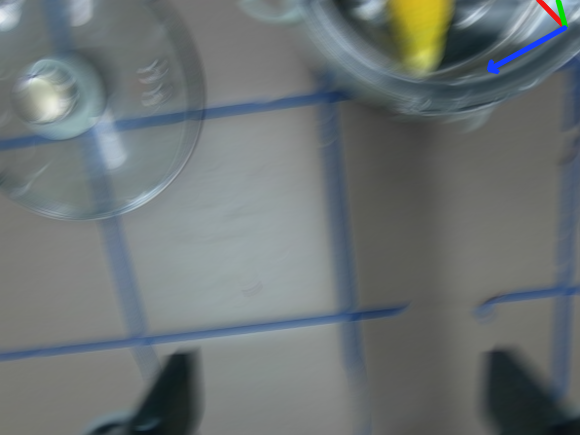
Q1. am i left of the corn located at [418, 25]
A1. Yes.

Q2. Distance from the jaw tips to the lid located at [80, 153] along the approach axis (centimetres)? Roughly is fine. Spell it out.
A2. Thirty-four centimetres.

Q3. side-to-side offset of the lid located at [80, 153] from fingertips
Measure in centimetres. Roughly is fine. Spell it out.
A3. Twenty-five centimetres left.

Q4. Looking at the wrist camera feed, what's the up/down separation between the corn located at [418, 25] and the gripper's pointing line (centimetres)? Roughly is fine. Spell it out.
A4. Sixteen centimetres up.

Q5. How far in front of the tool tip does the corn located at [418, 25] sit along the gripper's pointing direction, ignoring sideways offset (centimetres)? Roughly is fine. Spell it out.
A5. Twenty-six centimetres.

